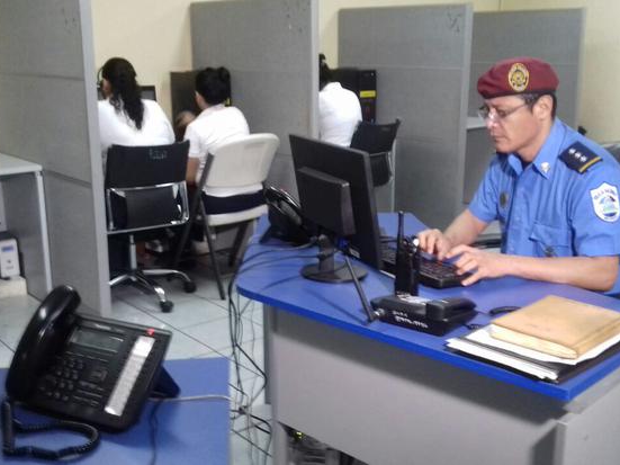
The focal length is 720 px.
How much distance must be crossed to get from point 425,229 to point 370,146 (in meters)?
2.19

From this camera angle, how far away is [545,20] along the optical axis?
572cm

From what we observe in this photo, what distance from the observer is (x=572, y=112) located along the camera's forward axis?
5.72m

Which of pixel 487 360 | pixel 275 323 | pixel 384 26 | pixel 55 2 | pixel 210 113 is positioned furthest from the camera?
pixel 384 26

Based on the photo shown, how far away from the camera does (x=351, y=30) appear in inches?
211

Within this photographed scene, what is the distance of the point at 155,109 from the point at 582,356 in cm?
296

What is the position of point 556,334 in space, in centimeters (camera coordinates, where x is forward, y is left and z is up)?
(130, -45, -19)

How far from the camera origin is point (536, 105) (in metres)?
2.01

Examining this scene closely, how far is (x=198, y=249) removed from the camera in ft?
14.8

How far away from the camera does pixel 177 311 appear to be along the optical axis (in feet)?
11.9

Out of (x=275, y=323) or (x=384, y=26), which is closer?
(x=275, y=323)

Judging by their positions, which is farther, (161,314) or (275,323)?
(161,314)

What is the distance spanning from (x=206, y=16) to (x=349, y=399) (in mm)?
3325

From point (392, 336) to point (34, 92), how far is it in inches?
109

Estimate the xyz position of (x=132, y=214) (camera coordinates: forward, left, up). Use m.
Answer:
(3.47, 0.85, 0.09)

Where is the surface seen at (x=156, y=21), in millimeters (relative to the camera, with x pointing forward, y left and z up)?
(4502, 955, 1313)

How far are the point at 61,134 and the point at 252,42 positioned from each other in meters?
1.26

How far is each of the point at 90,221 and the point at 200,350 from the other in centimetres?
79

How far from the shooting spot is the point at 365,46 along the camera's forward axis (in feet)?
17.4

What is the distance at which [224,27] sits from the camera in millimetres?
4326

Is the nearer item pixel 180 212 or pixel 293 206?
pixel 293 206

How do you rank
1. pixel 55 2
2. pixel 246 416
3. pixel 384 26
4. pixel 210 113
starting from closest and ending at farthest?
pixel 246 416
pixel 55 2
pixel 210 113
pixel 384 26

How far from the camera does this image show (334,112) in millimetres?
4400
